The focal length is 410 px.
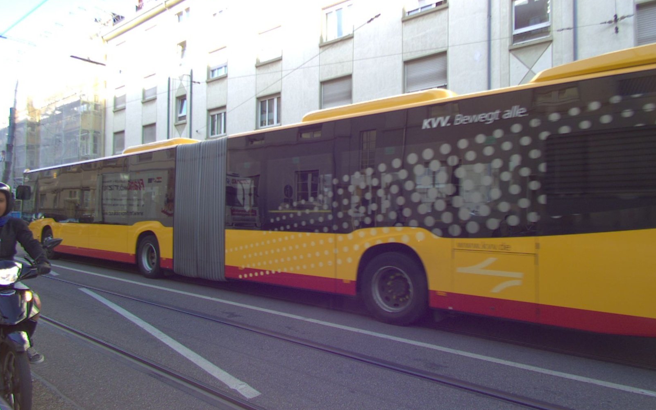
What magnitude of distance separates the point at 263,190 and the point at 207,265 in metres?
1.92

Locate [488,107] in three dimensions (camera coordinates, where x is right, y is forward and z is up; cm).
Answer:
(176, 453, 104)

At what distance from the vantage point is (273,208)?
22.4 ft

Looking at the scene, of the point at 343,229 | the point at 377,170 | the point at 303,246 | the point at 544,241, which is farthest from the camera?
the point at 377,170

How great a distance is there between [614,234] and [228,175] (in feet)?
18.7

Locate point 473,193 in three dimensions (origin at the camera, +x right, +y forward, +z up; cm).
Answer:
(192, 545, 14)

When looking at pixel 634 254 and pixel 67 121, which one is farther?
pixel 67 121

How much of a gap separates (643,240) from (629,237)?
0.32 feet

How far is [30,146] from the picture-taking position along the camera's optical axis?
119 feet

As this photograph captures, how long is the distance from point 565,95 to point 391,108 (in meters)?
1.97

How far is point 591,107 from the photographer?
4.08 meters

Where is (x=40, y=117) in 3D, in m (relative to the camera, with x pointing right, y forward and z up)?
(-28.07, 39.16, 8.27)

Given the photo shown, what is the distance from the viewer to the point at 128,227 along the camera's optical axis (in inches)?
368

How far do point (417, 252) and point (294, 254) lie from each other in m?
2.02

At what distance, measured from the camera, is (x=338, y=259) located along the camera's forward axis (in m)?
5.80

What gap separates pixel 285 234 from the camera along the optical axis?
6418mm

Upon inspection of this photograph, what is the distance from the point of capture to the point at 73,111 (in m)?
30.0

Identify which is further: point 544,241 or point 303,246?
point 303,246

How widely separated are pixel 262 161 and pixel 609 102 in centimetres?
485

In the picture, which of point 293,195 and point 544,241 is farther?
point 293,195

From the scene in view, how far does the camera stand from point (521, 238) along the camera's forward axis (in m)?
4.38

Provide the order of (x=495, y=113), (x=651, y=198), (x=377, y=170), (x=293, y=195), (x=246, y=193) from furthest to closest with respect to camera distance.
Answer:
1. (x=293, y=195)
2. (x=377, y=170)
3. (x=246, y=193)
4. (x=495, y=113)
5. (x=651, y=198)

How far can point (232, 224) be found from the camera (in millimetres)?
7226
